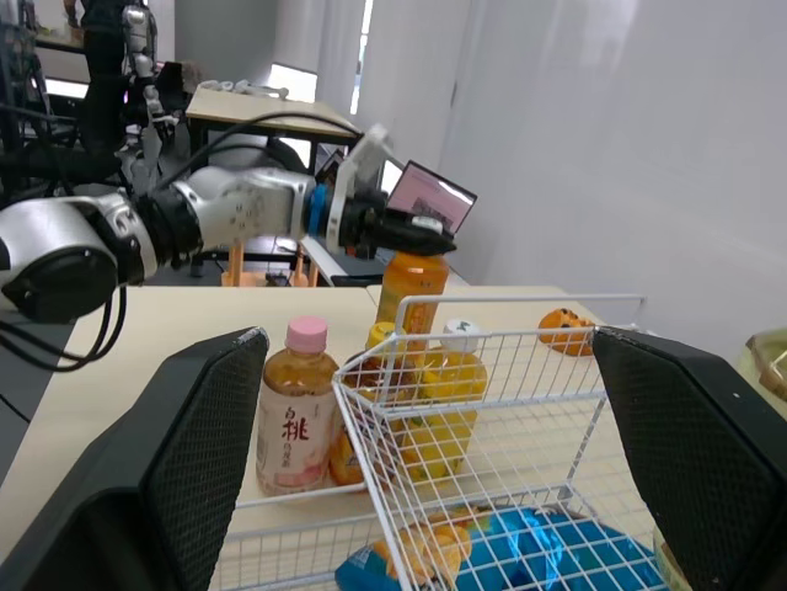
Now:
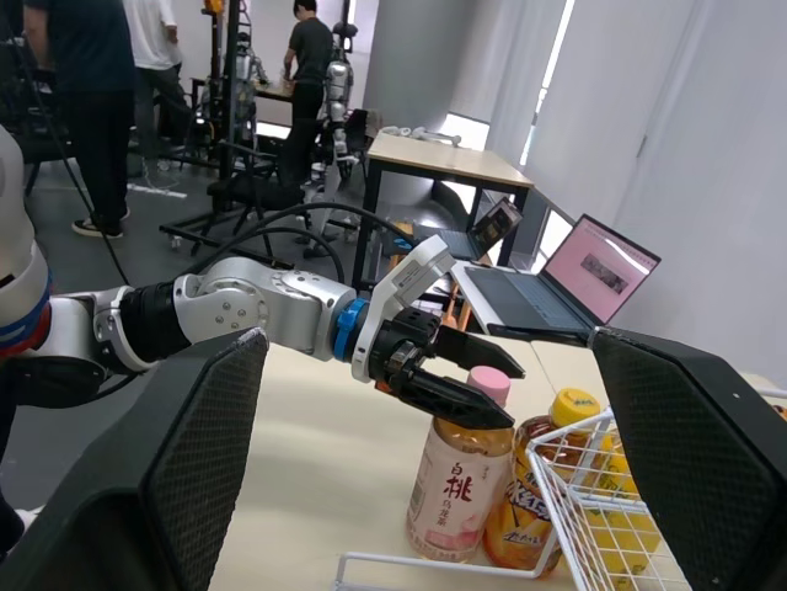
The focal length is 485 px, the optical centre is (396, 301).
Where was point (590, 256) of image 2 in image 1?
[419, 200]
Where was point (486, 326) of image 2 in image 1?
[330, 279]
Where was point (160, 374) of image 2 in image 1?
on the gripper
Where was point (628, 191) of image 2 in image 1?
[447, 135]
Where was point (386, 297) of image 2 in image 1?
moved
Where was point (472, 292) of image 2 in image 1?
[316, 249]
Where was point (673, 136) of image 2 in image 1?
[478, 81]
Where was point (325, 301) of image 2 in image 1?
moved
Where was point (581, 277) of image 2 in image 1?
hidden
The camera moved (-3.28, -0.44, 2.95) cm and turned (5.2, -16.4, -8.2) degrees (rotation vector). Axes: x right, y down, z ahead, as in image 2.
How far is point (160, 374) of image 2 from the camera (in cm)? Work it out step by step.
In image 1: it moves with the camera, so can't triangulate
Estimated depth ≈ 7.3 cm
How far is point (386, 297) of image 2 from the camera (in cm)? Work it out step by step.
In image 1: it moved, so can't triangulate
Estimated depth ≈ 34.5 cm
